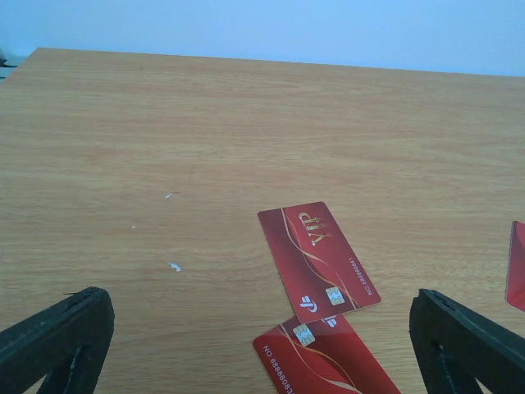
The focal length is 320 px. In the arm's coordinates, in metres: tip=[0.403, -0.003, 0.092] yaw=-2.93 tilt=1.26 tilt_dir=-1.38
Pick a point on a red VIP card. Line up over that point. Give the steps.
Red VIP card: pixel (326, 282)
Spot straight below the gripper: (244, 391)
Offset right in the picture: about 0.048 m
Offset up in the picture: about 0.062 m
Picture right, in the arm's axes = (cos(yaw), sin(yaw)) = (cos(-2.93), sin(-2.93)) = (-0.978, -0.210)
Picture up, in the arm's axes = (-sin(yaw), cos(yaw)) = (0.210, -0.978)
Move = offset right * picture right + offset up * picture up = 0.048 * (-0.978, -0.210) + 0.062 * (0.210, -0.978) = (-0.034, -0.071) m
Target = tip + move = (0.403, -0.003) + (-0.034, -0.071) = (0.369, -0.074) m
Distance to move = sqrt((-0.034)^2 + (-0.071)^2) = 0.079 m
Lined up already (within 0.02 m)? 0.079 >= 0.02, so no
